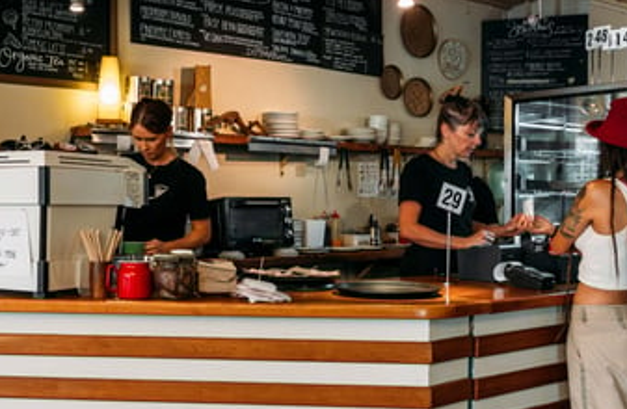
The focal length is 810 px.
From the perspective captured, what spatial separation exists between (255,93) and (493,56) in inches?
97.0

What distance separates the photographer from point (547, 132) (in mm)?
4758

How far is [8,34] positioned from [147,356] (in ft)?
7.97

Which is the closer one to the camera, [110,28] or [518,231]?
[518,231]

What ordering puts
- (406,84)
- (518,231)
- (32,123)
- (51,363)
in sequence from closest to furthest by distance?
(51,363) < (518,231) < (32,123) < (406,84)

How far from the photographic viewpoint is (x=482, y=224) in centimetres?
412

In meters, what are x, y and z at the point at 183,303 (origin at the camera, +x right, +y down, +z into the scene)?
(-0.41, 0.32, 2.54)

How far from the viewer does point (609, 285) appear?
2975 millimetres

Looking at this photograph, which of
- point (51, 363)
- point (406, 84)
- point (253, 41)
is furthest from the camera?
point (406, 84)

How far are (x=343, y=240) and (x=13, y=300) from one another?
3.32m

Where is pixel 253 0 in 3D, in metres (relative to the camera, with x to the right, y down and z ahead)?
(-0.41, -1.37, 5.53)

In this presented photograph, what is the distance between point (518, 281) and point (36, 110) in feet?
8.74

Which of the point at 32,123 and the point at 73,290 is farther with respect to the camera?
the point at 32,123

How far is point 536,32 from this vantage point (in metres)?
6.88

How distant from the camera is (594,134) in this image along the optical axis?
3.05 m

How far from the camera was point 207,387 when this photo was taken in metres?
2.56

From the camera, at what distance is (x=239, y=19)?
543 centimetres

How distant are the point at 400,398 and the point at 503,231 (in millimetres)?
1130

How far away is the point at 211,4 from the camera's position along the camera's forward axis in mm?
5262

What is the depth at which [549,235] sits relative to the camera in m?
3.38

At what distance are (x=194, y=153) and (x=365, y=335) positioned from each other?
2.48m

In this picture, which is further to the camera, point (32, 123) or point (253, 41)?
point (253, 41)

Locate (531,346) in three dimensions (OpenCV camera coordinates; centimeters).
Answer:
(76, 51, 301)
